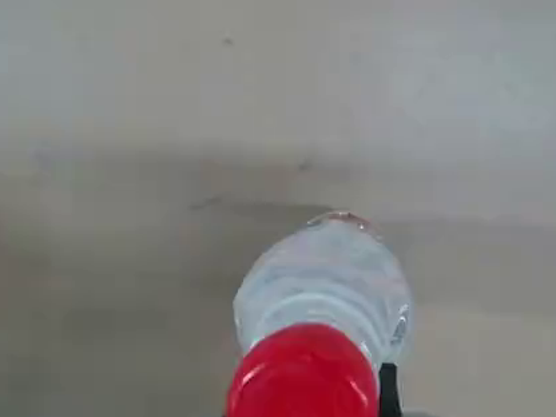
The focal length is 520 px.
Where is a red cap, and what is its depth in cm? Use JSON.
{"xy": [301, 412], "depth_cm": 11.5}
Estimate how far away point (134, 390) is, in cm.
40.2
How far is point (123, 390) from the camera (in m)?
0.402
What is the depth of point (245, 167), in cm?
37.0
